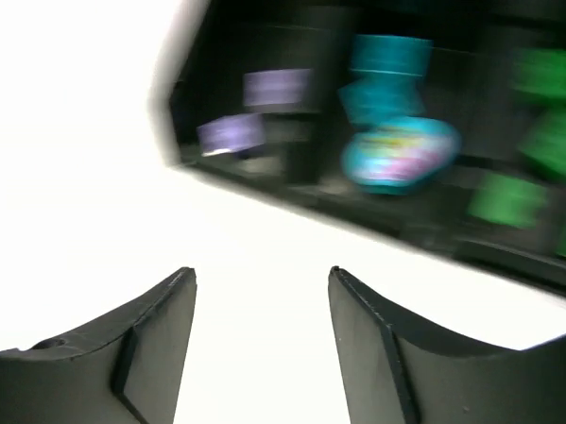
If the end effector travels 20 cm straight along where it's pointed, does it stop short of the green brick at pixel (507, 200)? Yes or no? no
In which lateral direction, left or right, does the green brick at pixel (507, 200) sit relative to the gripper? right
